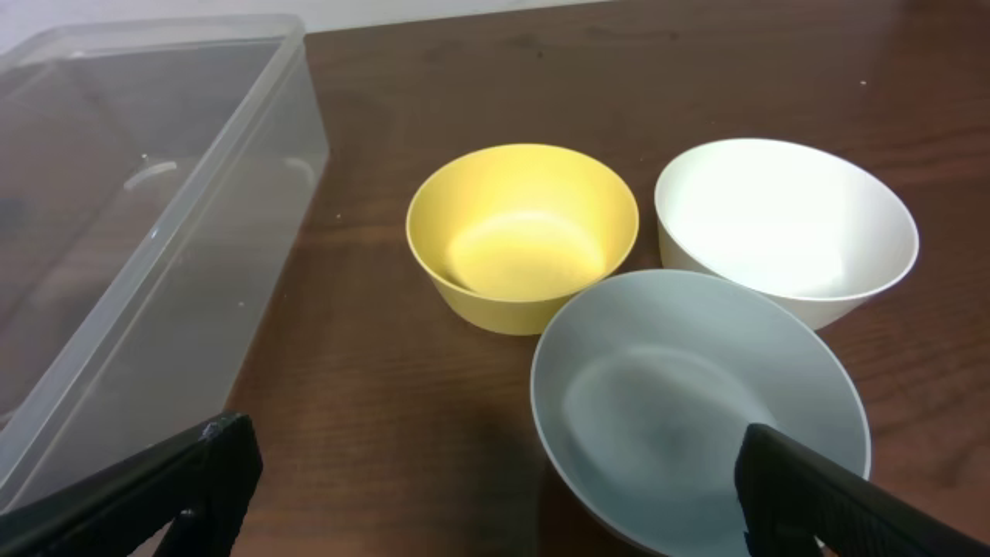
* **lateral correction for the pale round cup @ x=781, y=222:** right
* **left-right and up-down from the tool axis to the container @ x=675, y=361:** 89 millimetres to the right and 68 millimetres down
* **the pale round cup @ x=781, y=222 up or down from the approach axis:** down
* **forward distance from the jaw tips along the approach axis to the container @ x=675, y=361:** 134 millimetres
